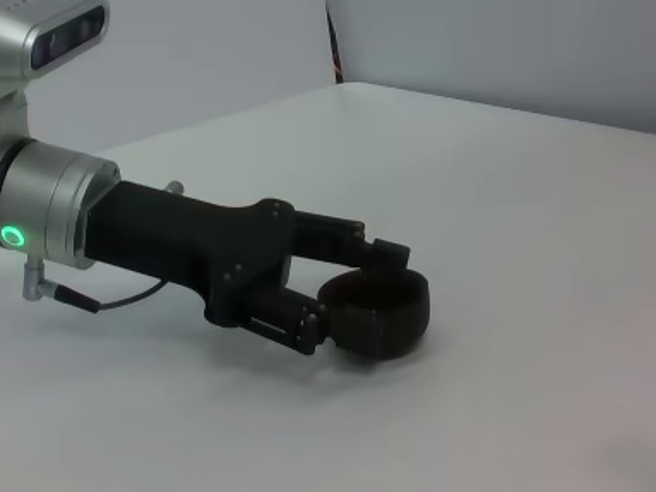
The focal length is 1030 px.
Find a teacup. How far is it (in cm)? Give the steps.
Location: (379, 311)
Opposite edges: (328, 324), (429, 304)
Span in the image = sqrt((429 - 328)**2 + (324 - 304)**2) = 103 px
True span ~ 4.6 cm
Depth = focal length * true span / span in the image = 1030 * 4.6 / 103 = 46.0 cm
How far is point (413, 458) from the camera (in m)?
0.398
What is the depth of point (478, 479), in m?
0.379
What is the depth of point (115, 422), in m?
0.462
